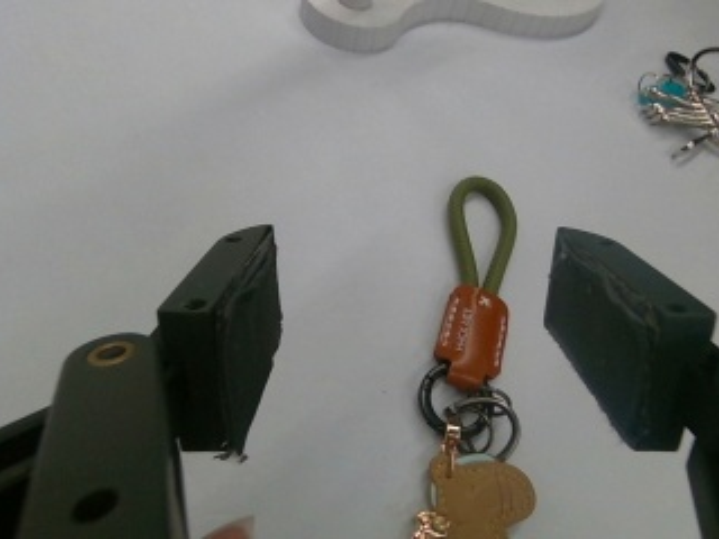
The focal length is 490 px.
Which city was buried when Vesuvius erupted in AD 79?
Pompeii was buried by the eruption of Vesuvius in AD 79.
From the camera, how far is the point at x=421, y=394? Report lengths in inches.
Looks like 6.9 inches.
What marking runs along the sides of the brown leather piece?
It has light-coloured stitching along its sides.
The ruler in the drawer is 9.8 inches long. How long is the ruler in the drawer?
The ruler in the drawer is 9.8 inches long.
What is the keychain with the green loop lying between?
The two dark gripper jaws.
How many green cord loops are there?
There is one green cord loop.
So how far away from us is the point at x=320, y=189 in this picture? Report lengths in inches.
8.5 inches, roughly.
